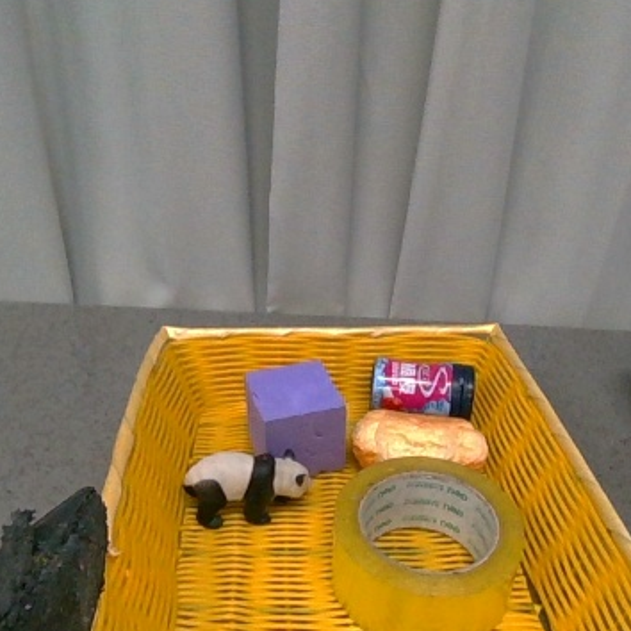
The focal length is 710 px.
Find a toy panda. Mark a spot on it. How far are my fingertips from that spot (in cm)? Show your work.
Where the fingertips would meet: at (403, 512), depth ≈ 10.2 cm
Toy panda: at (221, 478), depth ≈ 45.2 cm
Forward = object depth - fingertip depth = 45.2 - 10.2 = 35.0 cm
Right of the fingertips ≈ -7.9 cm
Down from the fingertips ≈ 4.2 cm
Straight-line distance = sqrt(forward^2 + right^2 + down^2) = sqrt(35.0^2 + (-7.9)^2 + 4.2^2) = 36.1 cm
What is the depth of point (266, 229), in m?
0.685
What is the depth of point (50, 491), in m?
0.495
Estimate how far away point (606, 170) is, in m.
0.646
